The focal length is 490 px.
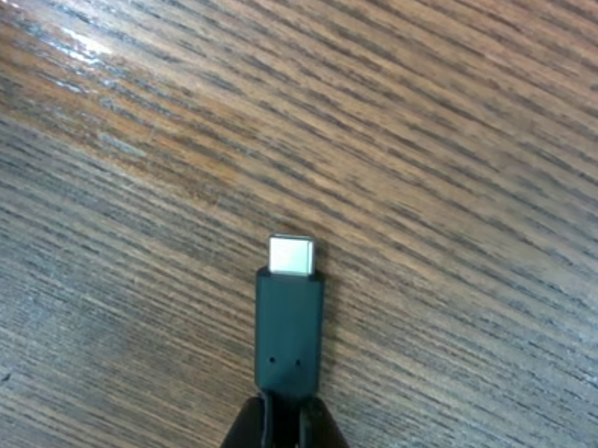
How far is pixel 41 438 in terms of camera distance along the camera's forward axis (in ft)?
0.331

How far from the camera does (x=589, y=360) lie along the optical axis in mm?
91

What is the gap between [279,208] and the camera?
0.088 meters

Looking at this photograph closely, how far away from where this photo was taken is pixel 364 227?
88 millimetres

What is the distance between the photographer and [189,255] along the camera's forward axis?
9.0 centimetres

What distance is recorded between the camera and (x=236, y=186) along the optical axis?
8.7 cm

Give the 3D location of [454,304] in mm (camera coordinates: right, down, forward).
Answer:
(28, 15, 90)

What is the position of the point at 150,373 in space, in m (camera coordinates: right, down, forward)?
(-0.030, 0.030, 0.096)

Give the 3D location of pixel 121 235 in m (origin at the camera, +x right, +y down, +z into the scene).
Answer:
(-0.033, 0.002, 0.090)

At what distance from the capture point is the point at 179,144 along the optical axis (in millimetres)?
86

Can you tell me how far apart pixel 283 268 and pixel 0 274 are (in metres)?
0.055

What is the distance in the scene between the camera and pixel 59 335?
95 mm

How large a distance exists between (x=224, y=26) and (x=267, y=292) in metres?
0.046

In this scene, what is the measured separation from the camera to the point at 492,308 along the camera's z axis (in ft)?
0.295

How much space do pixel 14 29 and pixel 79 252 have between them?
0.040 m

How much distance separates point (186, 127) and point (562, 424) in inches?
3.55

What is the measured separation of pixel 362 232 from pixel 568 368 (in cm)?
4.7

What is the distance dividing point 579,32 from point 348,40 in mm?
36
